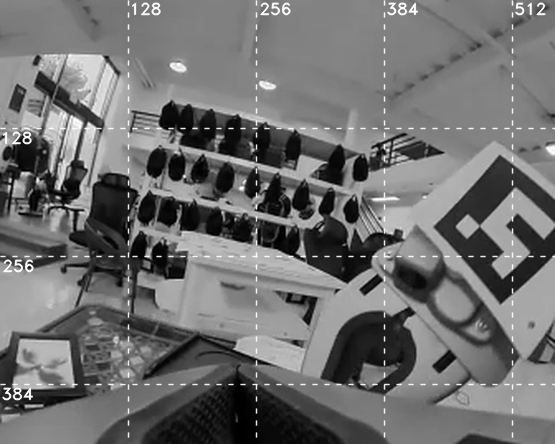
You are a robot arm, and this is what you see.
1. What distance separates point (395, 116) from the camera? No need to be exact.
3.0 m
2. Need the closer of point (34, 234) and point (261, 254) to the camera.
Point (261, 254)
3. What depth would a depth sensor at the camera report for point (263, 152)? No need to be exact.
2.3 m
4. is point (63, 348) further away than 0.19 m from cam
Yep
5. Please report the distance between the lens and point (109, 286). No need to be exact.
2.0 m
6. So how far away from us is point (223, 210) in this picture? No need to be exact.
2.1 m
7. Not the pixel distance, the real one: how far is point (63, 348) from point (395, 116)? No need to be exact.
3.7 m
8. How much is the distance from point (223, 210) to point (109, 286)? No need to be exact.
1.3 m
